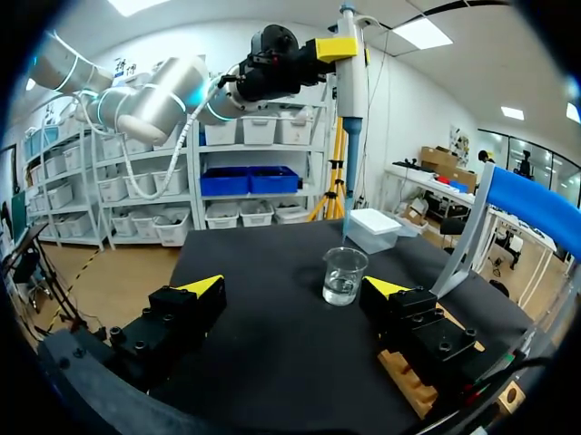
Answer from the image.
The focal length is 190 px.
Question: Which is the more distant of the spot at pixel (310, 315) and the spot at pixel (381, 275)?
Answer: the spot at pixel (381, 275)

Question: Which is the more distant of the spot at pixel (231, 193) and the spot at pixel (416, 170)?
Answer: the spot at pixel (416, 170)

Question: Which is the more distant of the spot at pixel (177, 264) and the spot at pixel (370, 138)?
Answer: the spot at pixel (370, 138)

Question: Looking at this photo, what's the depth of the spot at pixel (149, 118)?
Answer: 21.4cm

Question: Could you work out the distance between the spot at pixel (149, 118) and the spot at pixel (231, 193)?
Answer: 136.5cm

